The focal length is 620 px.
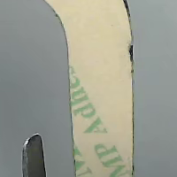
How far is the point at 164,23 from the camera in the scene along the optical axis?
0.211m

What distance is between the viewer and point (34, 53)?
22.1 centimetres

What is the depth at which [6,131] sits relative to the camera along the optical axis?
234 mm

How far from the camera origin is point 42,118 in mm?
230

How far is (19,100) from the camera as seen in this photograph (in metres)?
0.229

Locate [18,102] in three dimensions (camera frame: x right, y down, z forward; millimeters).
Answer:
(-27, 5, 229)

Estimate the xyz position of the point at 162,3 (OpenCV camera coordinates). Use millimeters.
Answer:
(25, -29, 209)

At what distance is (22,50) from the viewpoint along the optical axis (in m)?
0.222

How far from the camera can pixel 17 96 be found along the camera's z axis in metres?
0.228

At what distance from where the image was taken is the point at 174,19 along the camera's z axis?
211 mm

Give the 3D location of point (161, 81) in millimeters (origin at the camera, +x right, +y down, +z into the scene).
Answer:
(26, -2, 219)

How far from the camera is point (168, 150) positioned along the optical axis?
9.03 inches
